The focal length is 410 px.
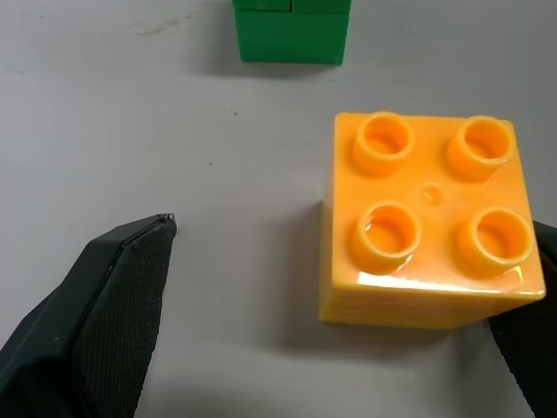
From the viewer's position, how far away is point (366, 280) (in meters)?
0.07

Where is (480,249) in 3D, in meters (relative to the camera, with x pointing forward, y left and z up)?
(0.063, -0.031, -0.006)

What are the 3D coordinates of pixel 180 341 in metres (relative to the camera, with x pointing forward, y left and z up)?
(0.090, 0.022, -0.029)

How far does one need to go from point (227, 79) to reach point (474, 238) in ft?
0.28

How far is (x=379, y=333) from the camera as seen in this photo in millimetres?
90

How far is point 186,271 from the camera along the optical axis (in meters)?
0.10

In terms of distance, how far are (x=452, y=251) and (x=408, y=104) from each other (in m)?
0.06

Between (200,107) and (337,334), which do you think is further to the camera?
(200,107)

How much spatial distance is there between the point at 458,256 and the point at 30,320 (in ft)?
0.22

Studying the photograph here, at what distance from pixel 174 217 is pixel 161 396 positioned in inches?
1.60

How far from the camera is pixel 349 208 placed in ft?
0.23

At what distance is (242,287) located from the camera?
95 millimetres

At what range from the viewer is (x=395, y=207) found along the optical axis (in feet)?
0.21

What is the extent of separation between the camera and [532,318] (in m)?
0.07

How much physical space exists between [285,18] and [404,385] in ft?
0.31

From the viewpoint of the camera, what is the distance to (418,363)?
3.46 inches

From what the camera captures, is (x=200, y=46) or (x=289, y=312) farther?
(x=200, y=46)

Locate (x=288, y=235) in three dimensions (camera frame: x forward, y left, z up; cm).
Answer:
(10.0, -0.2, -0.6)

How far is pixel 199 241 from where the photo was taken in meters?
0.10

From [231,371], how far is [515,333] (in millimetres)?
58

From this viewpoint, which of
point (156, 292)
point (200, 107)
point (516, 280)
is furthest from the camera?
point (200, 107)

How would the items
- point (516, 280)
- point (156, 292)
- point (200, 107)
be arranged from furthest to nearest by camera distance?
point (200, 107) → point (156, 292) → point (516, 280)

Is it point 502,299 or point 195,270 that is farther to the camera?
point 195,270
